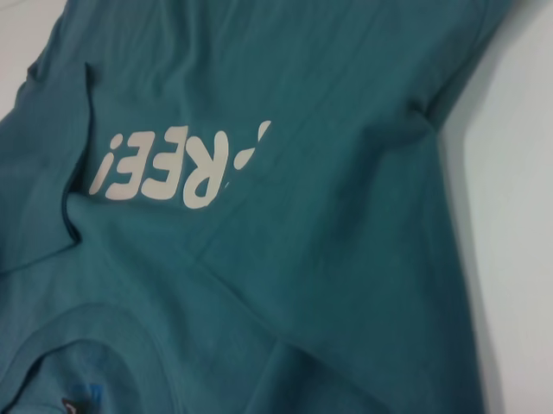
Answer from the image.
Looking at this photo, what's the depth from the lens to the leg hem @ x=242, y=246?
The camera can't see the leg hem from here.
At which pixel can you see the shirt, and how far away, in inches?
x=328, y=260, 9.7 inches
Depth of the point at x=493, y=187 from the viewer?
9.1 inches
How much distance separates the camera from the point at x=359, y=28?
11.7 inches
